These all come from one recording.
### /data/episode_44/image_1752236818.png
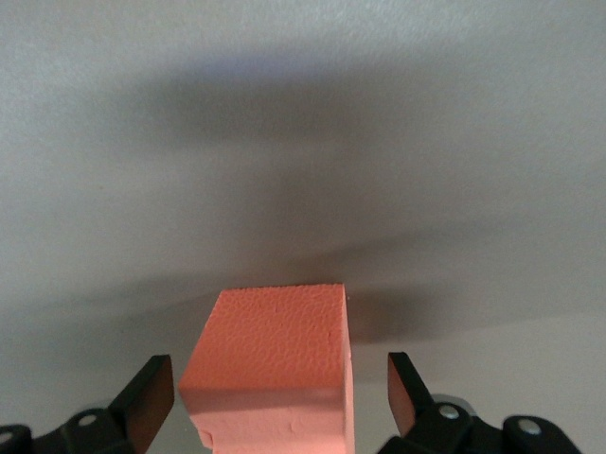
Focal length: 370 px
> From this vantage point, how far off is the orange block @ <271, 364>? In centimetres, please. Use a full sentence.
In this image, the depth of the orange block @ <271, 364> is roughly 13.6 centimeters.
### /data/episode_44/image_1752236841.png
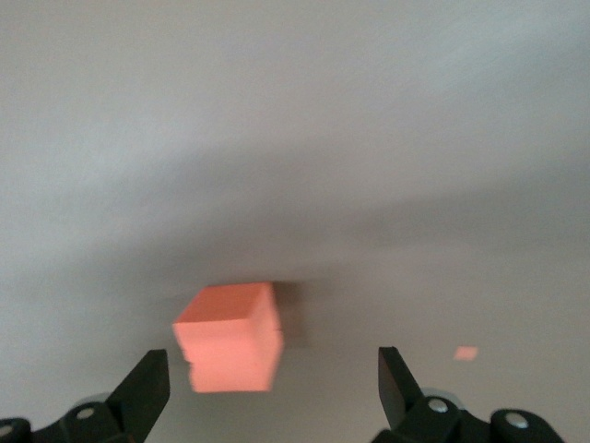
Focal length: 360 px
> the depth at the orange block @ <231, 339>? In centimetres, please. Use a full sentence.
Measured from the camera, the orange block @ <231, 339> is 24.3 centimeters away.
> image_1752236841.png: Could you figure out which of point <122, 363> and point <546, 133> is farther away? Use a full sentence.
Of the pair point <122, 363> and point <546, 133>, the one farther out is point <122, 363>.
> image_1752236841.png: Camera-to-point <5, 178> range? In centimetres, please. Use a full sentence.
Relative to the camera, point <5, 178> sits at a depth of 31.2 centimeters.
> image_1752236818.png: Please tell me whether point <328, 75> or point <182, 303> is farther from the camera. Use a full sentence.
Measured from the camera, the farther of point <328, 75> and point <182, 303> is point <182, 303>.
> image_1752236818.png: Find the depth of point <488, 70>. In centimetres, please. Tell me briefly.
The z-distance from the camera to point <488, 70> is 13.1 centimeters.
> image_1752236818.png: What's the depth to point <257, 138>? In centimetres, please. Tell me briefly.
The image puts point <257, 138> at a depth of 14.9 centimeters.
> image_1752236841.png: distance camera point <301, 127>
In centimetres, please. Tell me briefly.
The distance from the camera to point <301, 127> is 26.4 centimeters.
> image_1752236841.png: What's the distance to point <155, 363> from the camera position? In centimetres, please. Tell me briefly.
Point <155, 363> lies at roughly 13.5 centimeters from the camera.
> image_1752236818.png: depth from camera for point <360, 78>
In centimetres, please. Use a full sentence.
Relative to the camera, point <360, 78> sits at a depth of 13.6 centimeters.
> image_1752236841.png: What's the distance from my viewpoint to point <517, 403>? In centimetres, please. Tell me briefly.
The z-distance from the camera to point <517, 403> is 30.6 centimeters.
